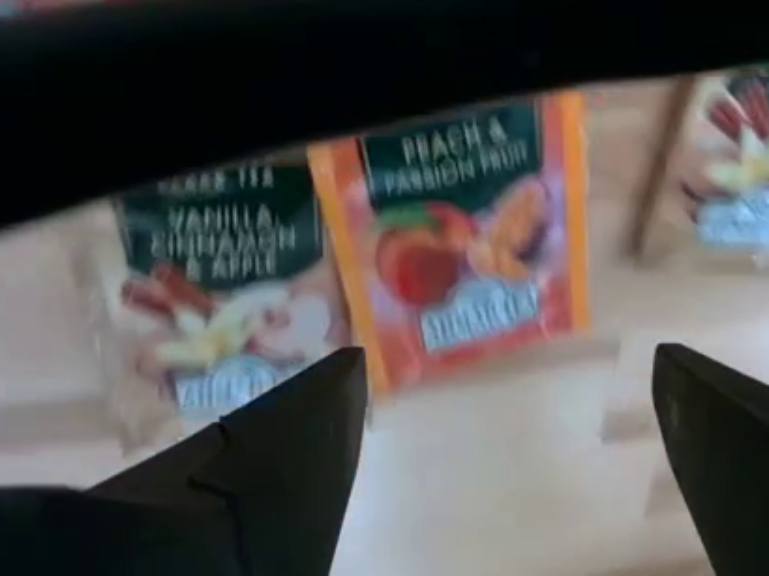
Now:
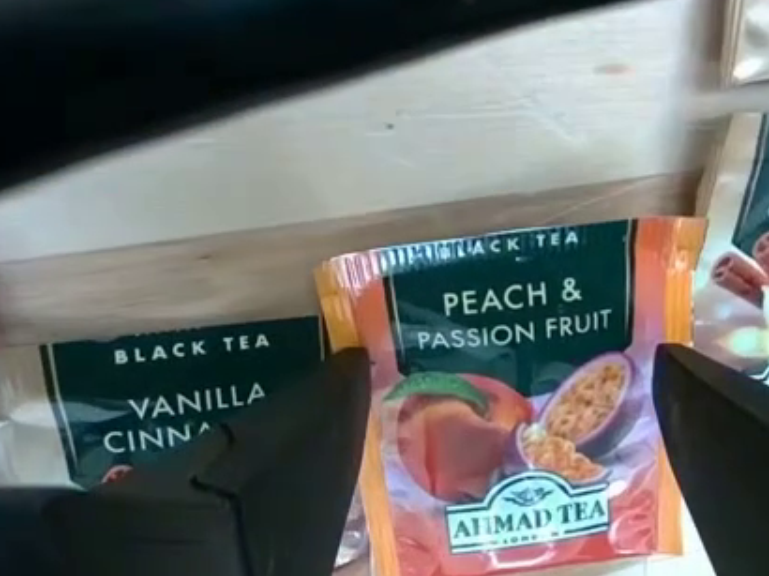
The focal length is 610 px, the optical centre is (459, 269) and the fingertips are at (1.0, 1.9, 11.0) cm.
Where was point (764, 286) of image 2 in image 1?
[742, 124]
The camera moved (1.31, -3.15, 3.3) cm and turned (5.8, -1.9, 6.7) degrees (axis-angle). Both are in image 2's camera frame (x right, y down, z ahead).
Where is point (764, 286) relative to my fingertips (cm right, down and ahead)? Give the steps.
Same point in image 1: (742, 124)
Lens distortion: small
Without the rotation = (742, 124) rotated by (-5.8, 1.9, -6.7) degrees = (745, 153)
Parallax in y = 153 - 286 = -133 px
Pixels from centre = 153 - 269 = -116 px
Depth = (focal length * move down - pixels from centre * move ahead) / parallax = (610 * (-3.15) - (-116) * 3.3) / (-133) = (-1921.5 - (-382.8)) / (-133) = -1538.7 / (-133) = 11.6 cm
Right of the camera = (x - centre x) * depth / focal length = (764 - 459) * 11.6 / 610 = 5.8 cm
Down from the camera = (y - centre y) * depth / focal length = (286 - 269) * 11.6 / 610 = 0.3 cm
From the fingertips = (right, down, depth) - fingertips = (5.8, 0.3, 11.6) - (1.0, 1.9, 11.0) = (4.8, -1.6, 0.6) cm
Would the fingertips close on that exact spot? maybe
